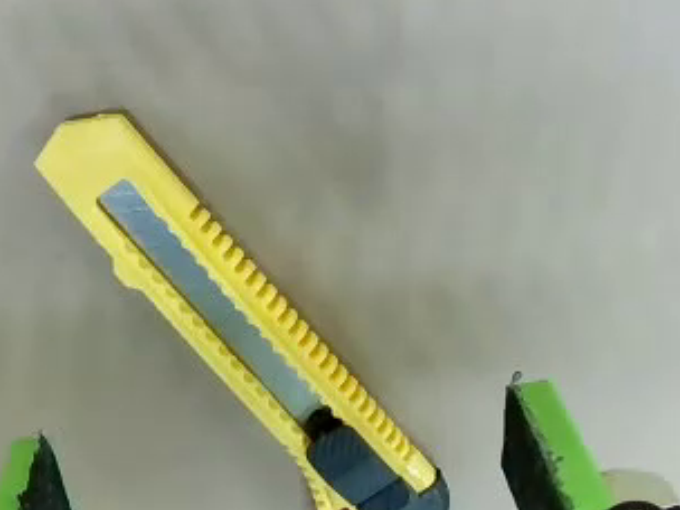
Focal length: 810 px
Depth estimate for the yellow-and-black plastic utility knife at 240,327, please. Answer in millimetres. That's 182 millimetres.
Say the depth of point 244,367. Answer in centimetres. 18.6 centimetres or so.
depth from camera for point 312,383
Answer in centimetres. That's 18.8 centimetres.
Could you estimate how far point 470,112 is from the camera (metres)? Roughly 0.178 metres from the viewpoint.
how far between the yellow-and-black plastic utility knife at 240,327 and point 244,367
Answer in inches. That's roughly 0.4 inches.
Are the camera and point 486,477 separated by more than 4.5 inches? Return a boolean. true
